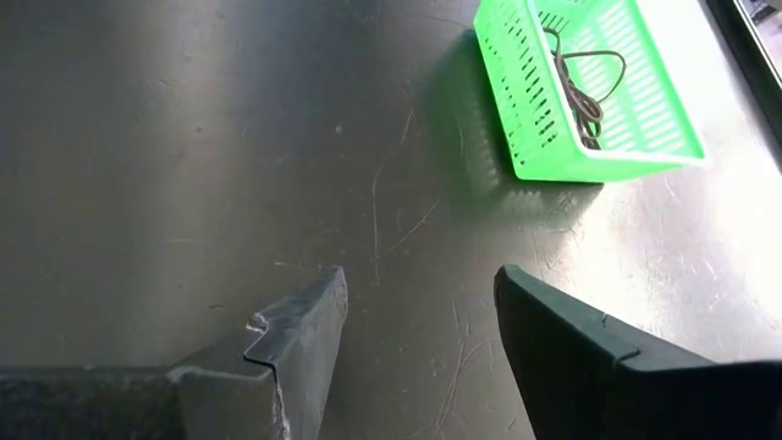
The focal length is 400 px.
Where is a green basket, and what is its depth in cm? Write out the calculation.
Location: (644, 110)
Endpoints: (499, 107), (662, 62)
Apparent span = √((662 − 499)² + (107 − 62)²) = 169 px
True span ≈ 11.4 cm
Distance from the camera = focal length × true span ÷ apparent span = 400 × 11.4 ÷ 169 = 27.0 cm
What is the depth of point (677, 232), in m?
0.298
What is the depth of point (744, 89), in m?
0.442
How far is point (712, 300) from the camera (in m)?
0.288
